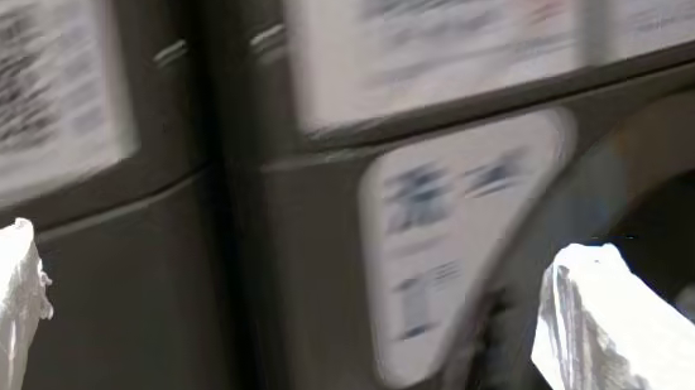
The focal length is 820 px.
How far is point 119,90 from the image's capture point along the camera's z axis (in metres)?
0.385

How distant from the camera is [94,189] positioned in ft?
1.250

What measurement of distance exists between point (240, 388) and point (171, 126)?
0.588ft

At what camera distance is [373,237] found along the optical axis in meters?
0.476

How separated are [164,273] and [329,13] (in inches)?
6.16

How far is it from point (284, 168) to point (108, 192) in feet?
0.348

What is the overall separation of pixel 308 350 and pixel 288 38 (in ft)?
0.597

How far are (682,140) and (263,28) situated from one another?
0.347m

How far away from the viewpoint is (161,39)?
0.406 meters

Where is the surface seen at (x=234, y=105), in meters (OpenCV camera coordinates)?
(-0.064, -0.048, 0.452)

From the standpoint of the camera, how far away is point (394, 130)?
1.534 ft

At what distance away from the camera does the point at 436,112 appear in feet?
1.575

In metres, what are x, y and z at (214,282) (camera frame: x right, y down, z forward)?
(-0.078, 0.050, 0.466)

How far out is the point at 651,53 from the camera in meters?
0.580

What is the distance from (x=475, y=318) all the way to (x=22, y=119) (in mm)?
307

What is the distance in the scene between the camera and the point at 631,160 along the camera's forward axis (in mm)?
597

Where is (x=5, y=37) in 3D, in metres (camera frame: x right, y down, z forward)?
(-0.147, -0.068, 0.343)

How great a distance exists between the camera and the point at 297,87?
1.446 ft
